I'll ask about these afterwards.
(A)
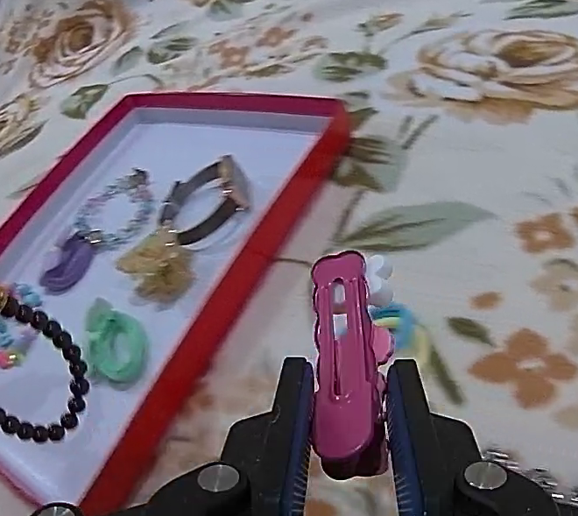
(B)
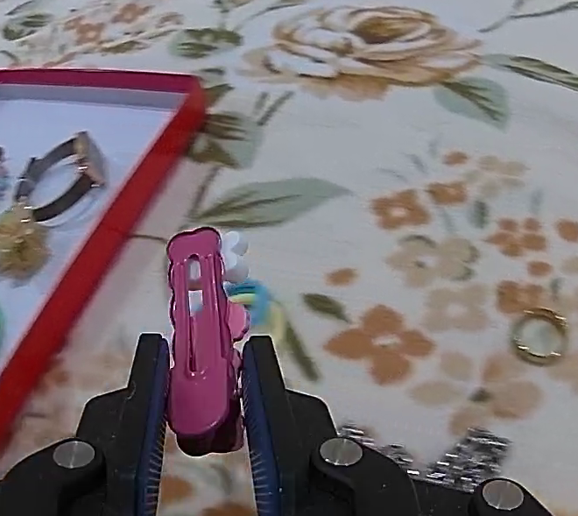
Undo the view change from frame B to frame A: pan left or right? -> right
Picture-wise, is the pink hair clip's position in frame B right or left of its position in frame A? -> left
